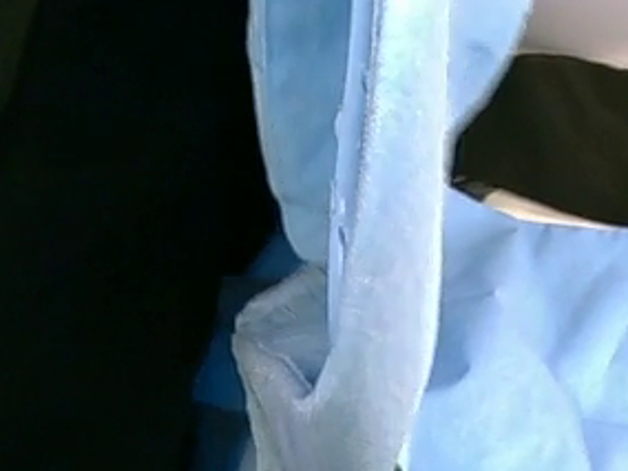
Question: camera to the spot at pixel (551,368) distance pls
a. 47.4 cm
b. 11.6 cm
c. 23.4 cm
Answer: a

Question: Does the spot at pixel (138,268) or the spot at pixel (43,301) sit farther from the camera?
a. the spot at pixel (138,268)
b. the spot at pixel (43,301)
Answer: a

Question: Please verify whether the lens is less than 40 cm from the spot at pixel (45,427).
a. No
b. Yes
Answer: b

Question: Is the spot at pixel (503,182) less than 20 cm from the camera?
a. Yes
b. No
Answer: b

